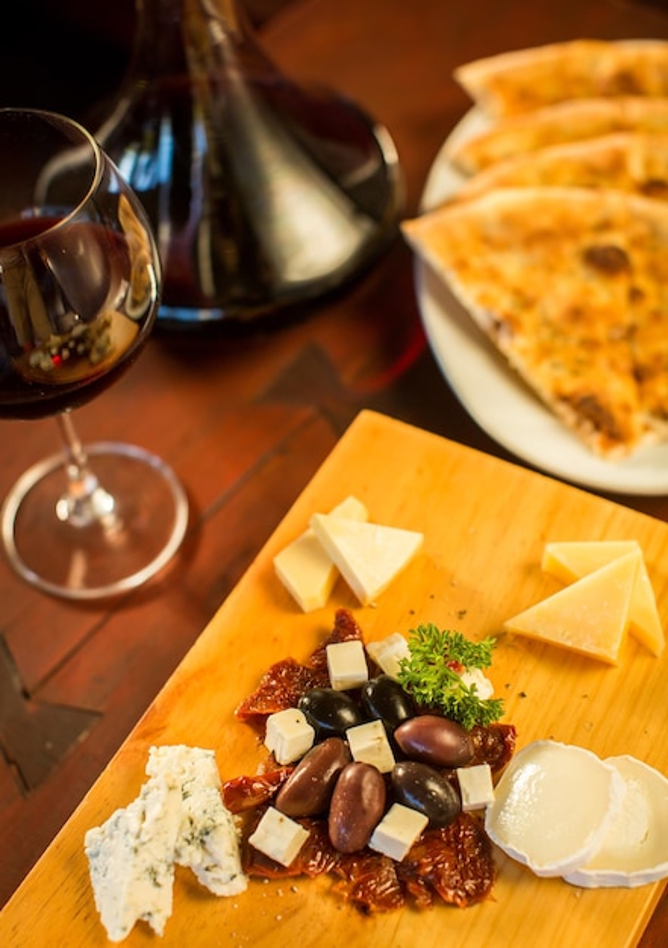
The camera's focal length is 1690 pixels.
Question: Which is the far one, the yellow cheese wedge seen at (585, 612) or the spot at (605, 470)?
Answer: the spot at (605, 470)

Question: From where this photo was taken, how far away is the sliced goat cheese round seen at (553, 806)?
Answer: 56.6 centimetres

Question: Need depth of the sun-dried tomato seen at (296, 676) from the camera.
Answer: 61.1 centimetres

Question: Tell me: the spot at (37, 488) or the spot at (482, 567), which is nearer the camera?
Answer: the spot at (482, 567)

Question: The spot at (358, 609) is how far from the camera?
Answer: 63.7 centimetres

